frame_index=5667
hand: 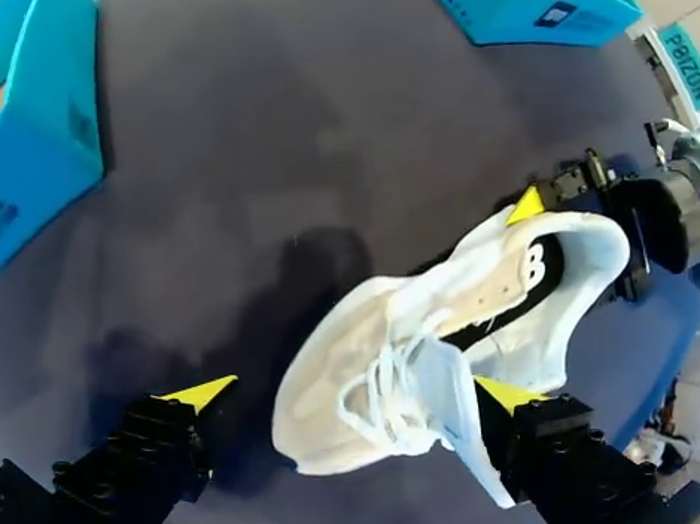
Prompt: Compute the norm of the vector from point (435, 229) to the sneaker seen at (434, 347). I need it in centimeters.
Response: 13.5 centimeters

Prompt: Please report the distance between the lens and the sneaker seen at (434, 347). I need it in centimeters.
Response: 14.7 centimeters

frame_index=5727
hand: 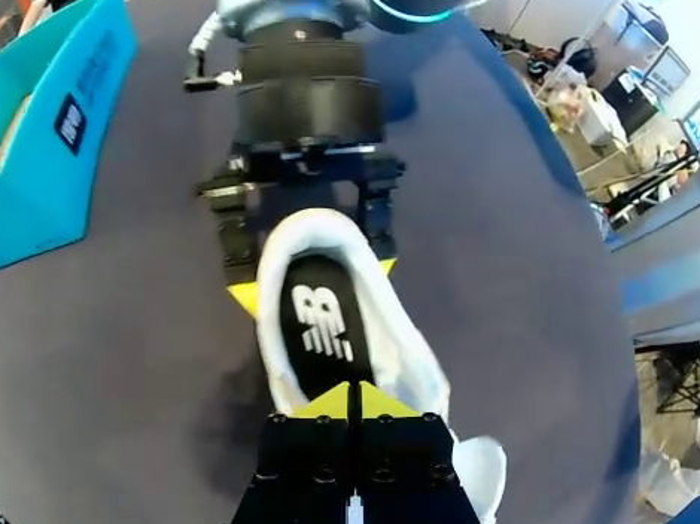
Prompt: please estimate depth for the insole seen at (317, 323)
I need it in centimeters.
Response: 21.6 centimeters

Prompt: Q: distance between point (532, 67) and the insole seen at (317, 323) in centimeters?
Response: 254.7 centimeters

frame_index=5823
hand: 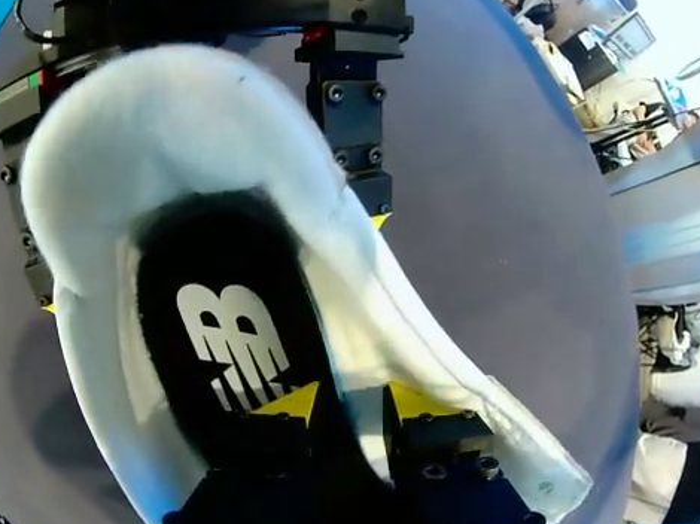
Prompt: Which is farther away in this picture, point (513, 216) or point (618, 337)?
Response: Point (618, 337)

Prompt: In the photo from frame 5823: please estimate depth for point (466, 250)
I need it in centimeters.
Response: 18.5 centimeters

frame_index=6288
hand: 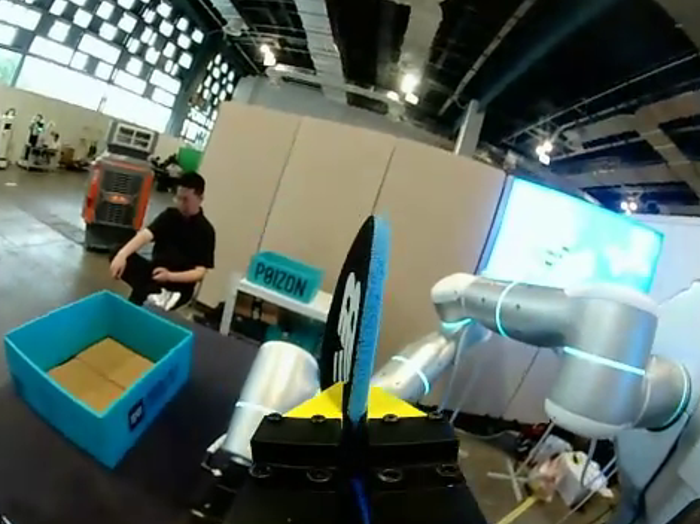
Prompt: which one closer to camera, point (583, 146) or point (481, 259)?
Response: Point (481, 259)

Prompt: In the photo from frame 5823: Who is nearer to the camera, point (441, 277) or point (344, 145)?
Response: Point (344, 145)

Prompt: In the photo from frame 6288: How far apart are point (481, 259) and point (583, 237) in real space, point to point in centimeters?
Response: 72.4 centimeters

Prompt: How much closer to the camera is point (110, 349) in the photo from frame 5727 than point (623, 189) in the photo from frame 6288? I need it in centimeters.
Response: 409.8 centimeters

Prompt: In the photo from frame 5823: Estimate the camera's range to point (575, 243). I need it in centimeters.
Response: 23.1 centimeters

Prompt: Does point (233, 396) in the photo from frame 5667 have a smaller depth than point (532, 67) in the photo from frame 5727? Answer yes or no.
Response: Yes

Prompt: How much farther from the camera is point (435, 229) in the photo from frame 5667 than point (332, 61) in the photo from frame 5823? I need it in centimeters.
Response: 18.3 centimeters

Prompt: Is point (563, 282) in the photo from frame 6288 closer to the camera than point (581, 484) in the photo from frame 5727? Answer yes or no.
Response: No

